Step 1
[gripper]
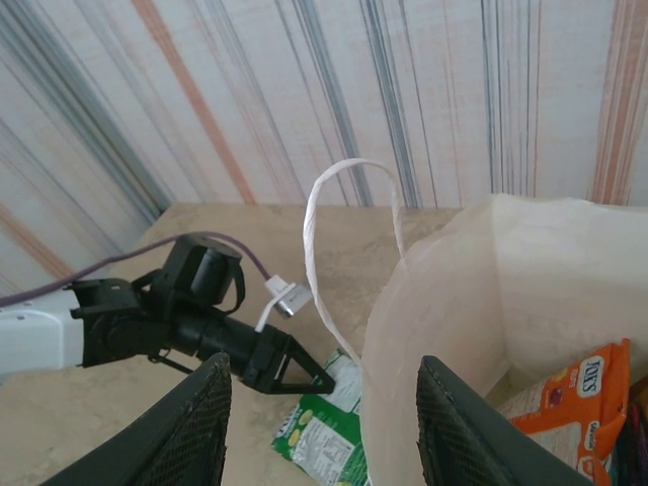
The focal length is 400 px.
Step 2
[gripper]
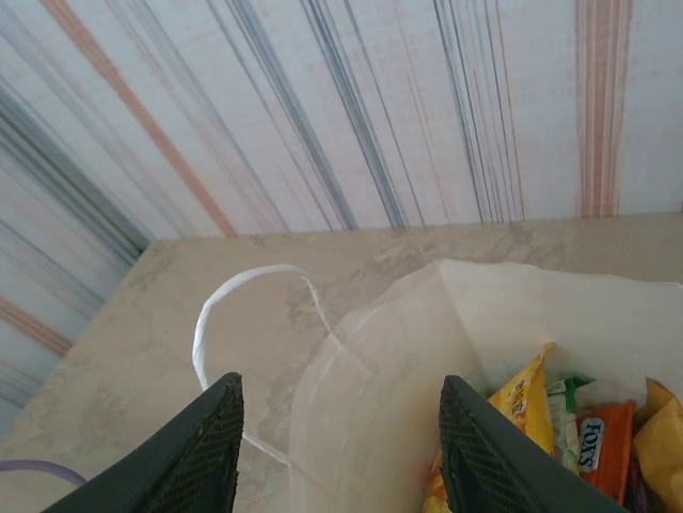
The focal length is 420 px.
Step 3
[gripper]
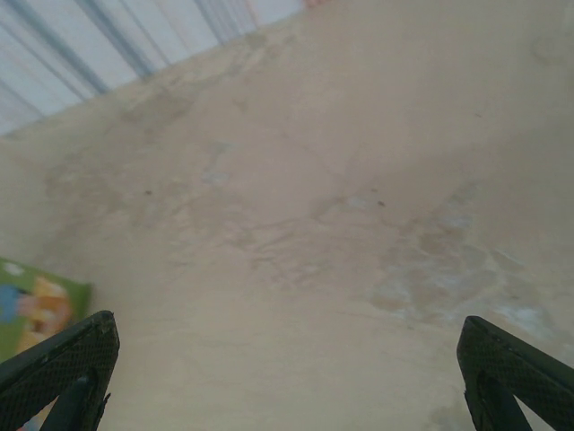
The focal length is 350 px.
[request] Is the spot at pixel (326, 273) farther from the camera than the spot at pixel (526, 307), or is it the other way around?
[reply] the spot at pixel (326, 273)
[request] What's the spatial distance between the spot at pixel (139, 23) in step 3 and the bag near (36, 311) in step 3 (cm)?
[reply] 37.4 cm
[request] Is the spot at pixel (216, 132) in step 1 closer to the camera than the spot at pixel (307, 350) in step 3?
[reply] no
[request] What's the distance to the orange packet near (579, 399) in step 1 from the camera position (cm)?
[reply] 26.9 cm
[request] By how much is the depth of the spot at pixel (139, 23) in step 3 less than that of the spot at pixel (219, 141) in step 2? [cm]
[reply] 18.9 cm
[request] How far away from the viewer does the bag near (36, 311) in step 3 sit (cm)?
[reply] 28.3 cm
